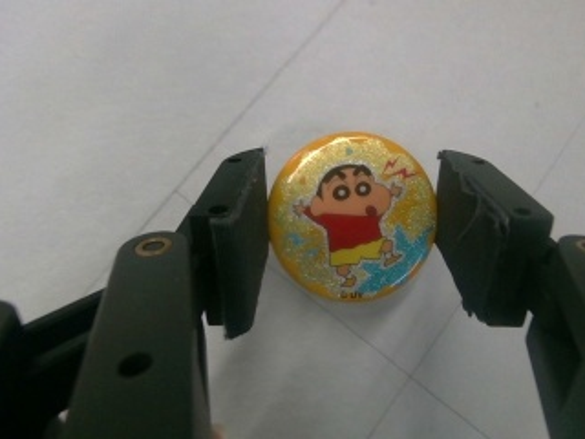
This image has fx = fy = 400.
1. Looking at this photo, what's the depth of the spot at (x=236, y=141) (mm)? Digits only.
131
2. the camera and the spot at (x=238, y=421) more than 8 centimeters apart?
Yes
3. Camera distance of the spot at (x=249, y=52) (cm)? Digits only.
13.7
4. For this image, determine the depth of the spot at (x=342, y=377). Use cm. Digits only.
11.7
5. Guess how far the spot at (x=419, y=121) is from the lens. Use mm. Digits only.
130
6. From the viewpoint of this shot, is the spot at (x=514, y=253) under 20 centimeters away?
Yes
